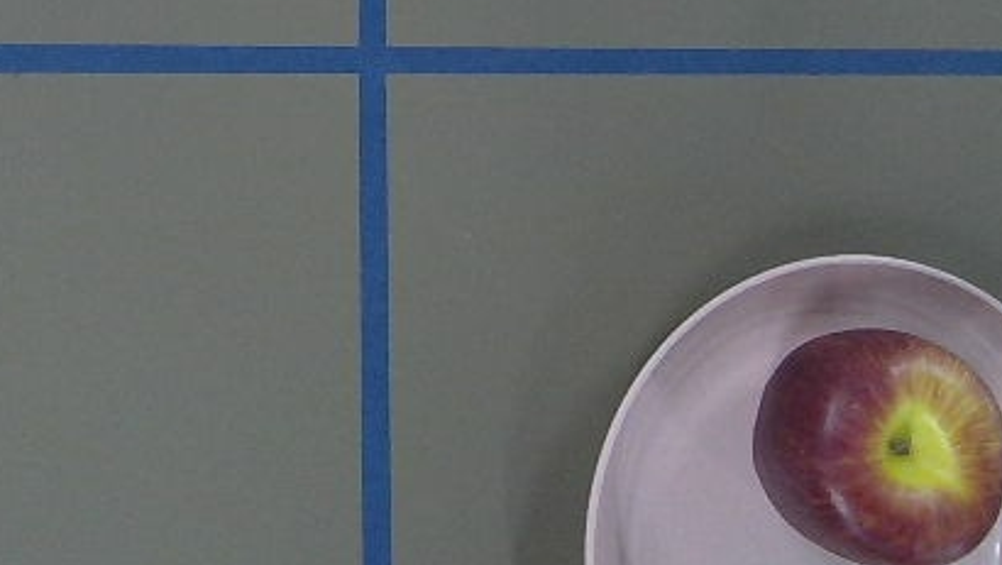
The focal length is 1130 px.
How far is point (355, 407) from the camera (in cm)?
40.1
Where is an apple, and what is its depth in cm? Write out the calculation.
Position in the image: (878, 436)
Endpoints: (854, 558), (910, 333)
Size in the image = √((910 - 854)² + (558 - 333)²) = 232 px
True size ≈ 7.5 cm
Depth = focal length × true size / size in the image = 1130 × 7.5 / 232 = 36.5 cm
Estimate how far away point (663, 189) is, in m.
0.426
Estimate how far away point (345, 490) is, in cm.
39.8
